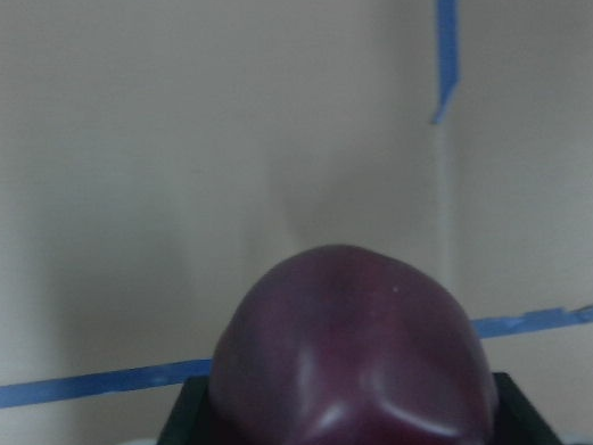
Q: What's the camera's distance to point (579, 431)? Reply in plain English.
A: Roughly 269 millimeters.
Q: Tell me how far into the scene point (413, 62) sits, measured from the camera. Reply in plain English.
A: The depth is 234 millimeters.
Q: What's the as-the-crow-flies distance from point (413, 62) to point (110, 380)? Reply in plain English.
A: ~197 millimeters
Q: Point (73, 384) is how far from the camera? Reply in plain English.
A: I'd say 239 millimeters.
Q: camera to point (205, 208) distance pls
Reply in plain English.
A: The depth is 234 millimeters.
Q: Let me know the depth of point (576, 438). Reply in plain English.
A: 264 millimeters or so.
Q: distance camera point (29, 288)
Reply in plain English.
A: It's 232 millimeters away.
Q: In this picture, how far from the camera is point (110, 380)? Reply in plain English.
A: I'd estimate 241 millimeters.
